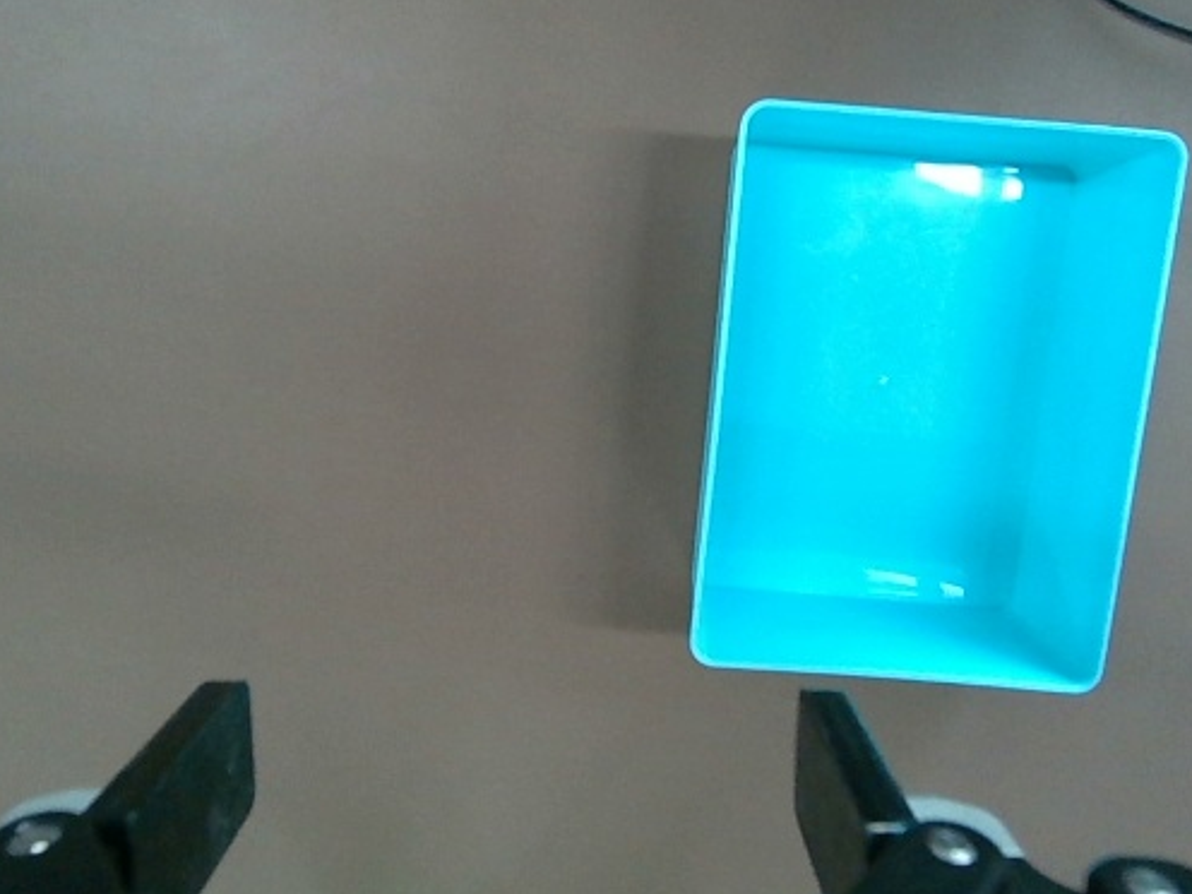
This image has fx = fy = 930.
(1) Before I pick it up, is the blue box wider than 20 cm?
Solution: yes
